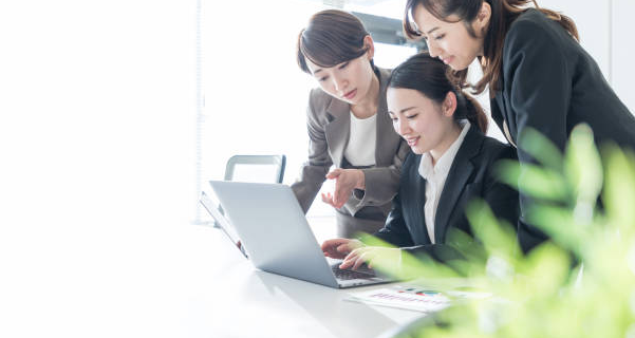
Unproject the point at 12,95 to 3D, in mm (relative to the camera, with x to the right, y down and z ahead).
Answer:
(-1773, -426, 3119)

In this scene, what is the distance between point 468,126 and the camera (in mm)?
1585

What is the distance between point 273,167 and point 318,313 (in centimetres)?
162

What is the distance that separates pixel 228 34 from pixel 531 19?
290cm

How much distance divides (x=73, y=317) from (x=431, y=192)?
103 cm

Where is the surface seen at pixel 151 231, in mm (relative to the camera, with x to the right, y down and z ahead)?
(-704, 267, 2281)

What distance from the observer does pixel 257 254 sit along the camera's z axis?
4.32 feet

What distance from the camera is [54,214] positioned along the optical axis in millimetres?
3246

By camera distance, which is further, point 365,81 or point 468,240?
point 365,81

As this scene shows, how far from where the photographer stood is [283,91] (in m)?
3.94

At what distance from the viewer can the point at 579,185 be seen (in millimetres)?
218

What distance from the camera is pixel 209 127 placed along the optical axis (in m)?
3.72

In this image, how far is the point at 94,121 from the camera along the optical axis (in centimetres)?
333

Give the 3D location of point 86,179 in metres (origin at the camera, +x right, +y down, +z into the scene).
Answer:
(-1.44, 0.06, 3.34)

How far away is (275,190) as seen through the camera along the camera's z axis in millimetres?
1072

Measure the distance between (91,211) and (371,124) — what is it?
2.21 m

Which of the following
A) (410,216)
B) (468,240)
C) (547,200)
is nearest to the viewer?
(547,200)

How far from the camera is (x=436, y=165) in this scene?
62.5 inches

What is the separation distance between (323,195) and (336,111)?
58 cm

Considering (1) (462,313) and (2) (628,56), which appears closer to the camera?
(1) (462,313)

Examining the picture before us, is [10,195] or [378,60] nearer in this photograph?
[10,195]

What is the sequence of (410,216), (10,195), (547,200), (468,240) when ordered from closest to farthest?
1. (547,200)
2. (468,240)
3. (410,216)
4. (10,195)

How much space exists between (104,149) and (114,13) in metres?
0.85
